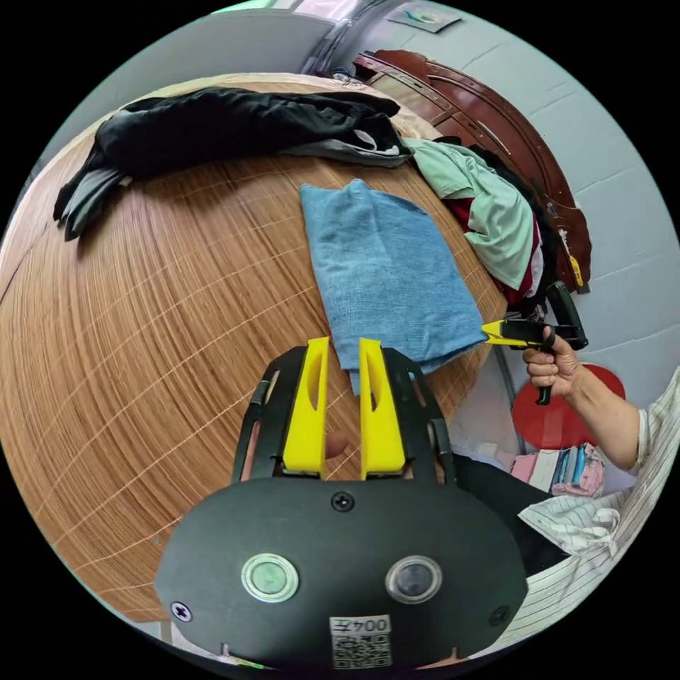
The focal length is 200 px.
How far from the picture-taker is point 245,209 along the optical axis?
280mm

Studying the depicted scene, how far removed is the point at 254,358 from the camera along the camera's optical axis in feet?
0.824

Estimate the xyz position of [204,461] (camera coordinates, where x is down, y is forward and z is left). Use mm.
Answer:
(150, 197, 180)

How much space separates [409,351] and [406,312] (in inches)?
2.77

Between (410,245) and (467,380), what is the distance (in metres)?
0.346

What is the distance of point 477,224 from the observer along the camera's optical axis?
553 millimetres

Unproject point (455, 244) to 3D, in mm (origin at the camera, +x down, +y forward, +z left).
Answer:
(-350, 569, -389)

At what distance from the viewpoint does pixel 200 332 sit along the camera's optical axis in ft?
0.738

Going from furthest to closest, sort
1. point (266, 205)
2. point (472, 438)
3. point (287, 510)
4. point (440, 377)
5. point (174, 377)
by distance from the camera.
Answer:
point (472, 438) → point (440, 377) → point (266, 205) → point (174, 377) → point (287, 510)

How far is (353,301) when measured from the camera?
0.974ft

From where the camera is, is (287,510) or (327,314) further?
(327,314)

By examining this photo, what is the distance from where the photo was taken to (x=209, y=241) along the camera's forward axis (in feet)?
0.802

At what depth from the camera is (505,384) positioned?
2.037 m

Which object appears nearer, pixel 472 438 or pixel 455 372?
pixel 455 372

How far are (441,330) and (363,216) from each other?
10.37 inches

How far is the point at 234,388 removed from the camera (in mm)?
233

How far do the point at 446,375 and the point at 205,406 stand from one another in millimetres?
451

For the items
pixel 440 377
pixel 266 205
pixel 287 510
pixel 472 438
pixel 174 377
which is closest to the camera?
pixel 287 510

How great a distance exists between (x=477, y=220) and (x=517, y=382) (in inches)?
96.27

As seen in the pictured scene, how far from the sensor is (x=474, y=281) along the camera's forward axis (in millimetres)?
569

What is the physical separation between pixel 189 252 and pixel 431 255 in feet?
1.454

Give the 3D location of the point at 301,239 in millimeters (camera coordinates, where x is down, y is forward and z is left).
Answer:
(-186, 318, 72)

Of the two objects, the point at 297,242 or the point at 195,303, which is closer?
the point at 195,303
